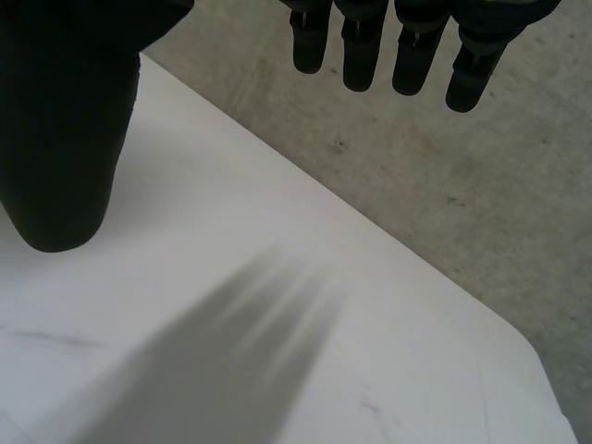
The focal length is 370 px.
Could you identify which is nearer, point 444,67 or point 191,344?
point 191,344

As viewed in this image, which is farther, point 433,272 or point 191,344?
point 433,272

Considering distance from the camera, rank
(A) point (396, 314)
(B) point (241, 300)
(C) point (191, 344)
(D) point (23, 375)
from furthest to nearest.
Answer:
(A) point (396, 314)
(B) point (241, 300)
(C) point (191, 344)
(D) point (23, 375)

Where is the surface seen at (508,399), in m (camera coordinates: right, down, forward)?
(0.236, 0.197, 0.395)

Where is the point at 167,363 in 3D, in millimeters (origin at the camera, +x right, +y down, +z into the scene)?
(-75, 86, 217)

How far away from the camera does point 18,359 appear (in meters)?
0.178

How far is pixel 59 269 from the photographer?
23.0 cm

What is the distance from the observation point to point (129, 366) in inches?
8.01

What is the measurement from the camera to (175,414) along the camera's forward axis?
195mm

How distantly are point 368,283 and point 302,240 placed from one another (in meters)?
0.092

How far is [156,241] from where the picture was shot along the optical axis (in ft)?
0.963

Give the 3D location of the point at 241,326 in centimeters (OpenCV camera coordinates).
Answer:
(-3.8, 8.0, 27.2)

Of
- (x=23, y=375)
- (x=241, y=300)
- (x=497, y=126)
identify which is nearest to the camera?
(x=23, y=375)

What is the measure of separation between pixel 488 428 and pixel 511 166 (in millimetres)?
370

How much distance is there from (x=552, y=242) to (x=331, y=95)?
0.411 meters

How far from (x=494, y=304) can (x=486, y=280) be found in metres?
0.044

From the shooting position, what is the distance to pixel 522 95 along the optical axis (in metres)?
0.509

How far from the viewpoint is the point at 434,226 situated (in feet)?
1.974

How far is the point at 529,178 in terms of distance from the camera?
1.748ft

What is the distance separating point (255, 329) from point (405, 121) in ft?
1.423

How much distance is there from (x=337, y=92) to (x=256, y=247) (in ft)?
1.164

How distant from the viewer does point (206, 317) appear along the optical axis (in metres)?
0.261

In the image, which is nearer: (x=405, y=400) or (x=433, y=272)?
(x=405, y=400)
